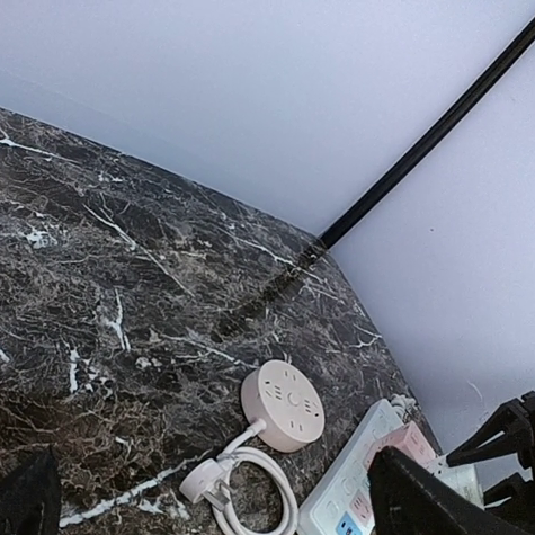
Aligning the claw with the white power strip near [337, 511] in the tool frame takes 12 centimetres to the right and 25 centimetres down.
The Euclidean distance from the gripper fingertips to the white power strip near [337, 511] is 30 centimetres.
